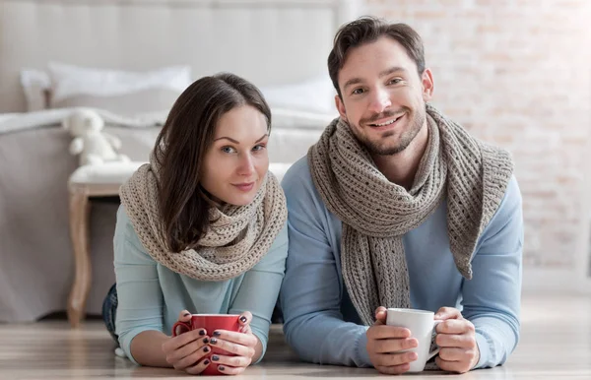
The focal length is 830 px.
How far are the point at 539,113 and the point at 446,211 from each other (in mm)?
2854

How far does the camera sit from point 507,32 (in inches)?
180

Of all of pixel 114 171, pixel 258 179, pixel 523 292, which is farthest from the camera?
pixel 523 292

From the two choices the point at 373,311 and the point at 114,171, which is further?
the point at 114,171

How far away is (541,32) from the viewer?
457 cm

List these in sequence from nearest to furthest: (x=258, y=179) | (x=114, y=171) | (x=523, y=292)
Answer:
1. (x=258, y=179)
2. (x=114, y=171)
3. (x=523, y=292)

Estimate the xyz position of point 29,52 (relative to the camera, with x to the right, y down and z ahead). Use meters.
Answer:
(-1.45, -0.75, 4.52)

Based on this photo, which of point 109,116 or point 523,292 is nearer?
point 109,116

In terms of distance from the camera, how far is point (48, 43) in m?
4.54

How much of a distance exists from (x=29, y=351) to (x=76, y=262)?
0.71 m

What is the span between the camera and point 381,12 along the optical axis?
4.64 meters

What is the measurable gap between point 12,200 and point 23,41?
186 centimetres

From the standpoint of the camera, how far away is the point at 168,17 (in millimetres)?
4617

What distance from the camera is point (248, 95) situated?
1.79 meters

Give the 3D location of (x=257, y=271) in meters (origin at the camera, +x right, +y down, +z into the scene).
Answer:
(-0.08, 0.18, 1.83)

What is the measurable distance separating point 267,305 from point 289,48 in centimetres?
301

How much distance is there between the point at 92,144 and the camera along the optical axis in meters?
2.88

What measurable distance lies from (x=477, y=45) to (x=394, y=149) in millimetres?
2922

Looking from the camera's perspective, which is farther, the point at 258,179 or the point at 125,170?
the point at 125,170

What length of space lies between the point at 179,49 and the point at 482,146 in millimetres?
2910

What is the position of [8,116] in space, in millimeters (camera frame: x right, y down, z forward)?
(-1099, -281, 3168)

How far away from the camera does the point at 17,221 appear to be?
294 cm

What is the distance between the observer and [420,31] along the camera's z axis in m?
4.61
